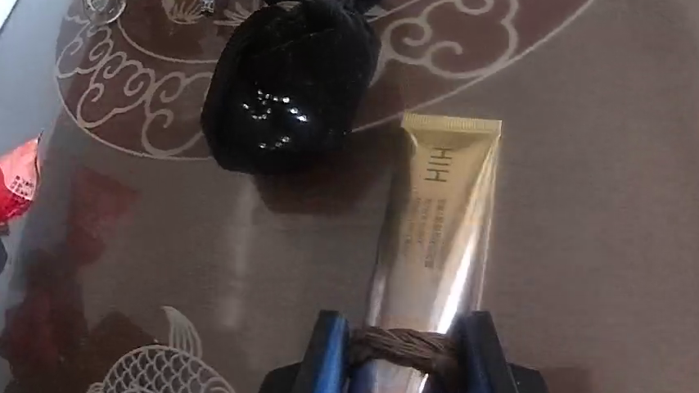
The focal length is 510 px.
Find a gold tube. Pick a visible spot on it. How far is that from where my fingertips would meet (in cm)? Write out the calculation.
Where the fingertips would meet: pixel (403, 336), depth ≈ 12.9 cm
Gold tube: pixel (443, 191), depth ≈ 14.4 cm
Ahead = object depth - fingertip depth = 14.4 - 12.9 = 1.5 cm
Right of the fingertips ≈ 1.1 cm
Down from the fingertips ≈ -3.8 cm
Straight-line distance = √(ahead² + right² + down²) = √(1.5² + 1.1² + (-3.8)²) = 4.2 cm
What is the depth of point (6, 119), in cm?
25.3
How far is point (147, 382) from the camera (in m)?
0.159
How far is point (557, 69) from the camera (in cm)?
17.2
